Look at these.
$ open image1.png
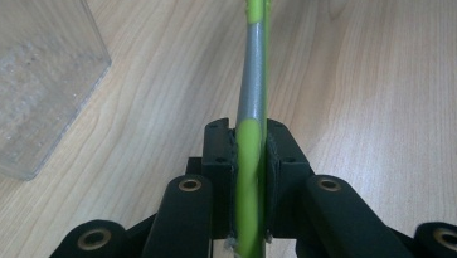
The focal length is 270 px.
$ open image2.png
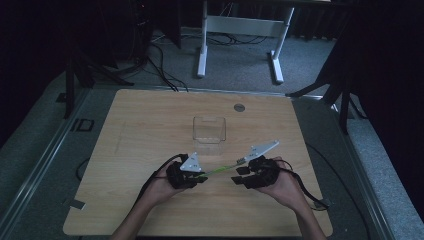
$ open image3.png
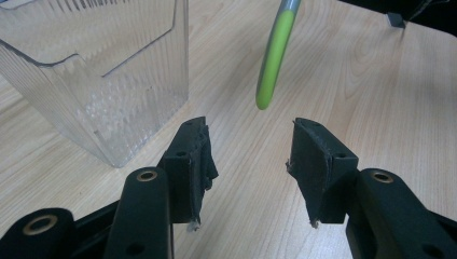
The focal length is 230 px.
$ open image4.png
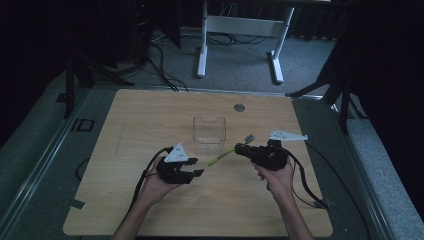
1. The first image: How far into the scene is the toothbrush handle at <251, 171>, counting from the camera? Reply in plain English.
Roughly 7.2 cm from the viewpoint.
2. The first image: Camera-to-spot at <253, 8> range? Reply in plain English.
The spot at <253, 8> sits about 7.5 cm away.
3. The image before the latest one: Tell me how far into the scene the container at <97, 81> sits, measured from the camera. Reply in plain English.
12.8 cm from the camera.
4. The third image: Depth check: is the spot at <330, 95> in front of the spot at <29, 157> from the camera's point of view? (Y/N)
N
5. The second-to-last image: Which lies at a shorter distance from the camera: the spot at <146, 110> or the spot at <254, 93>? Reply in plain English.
Pretty sure it's the spot at <146, 110>.
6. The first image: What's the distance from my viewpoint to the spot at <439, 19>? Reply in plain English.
It's roughly 22.1 cm from the lens.
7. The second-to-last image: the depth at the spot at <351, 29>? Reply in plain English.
About 35.0 cm from the camera.
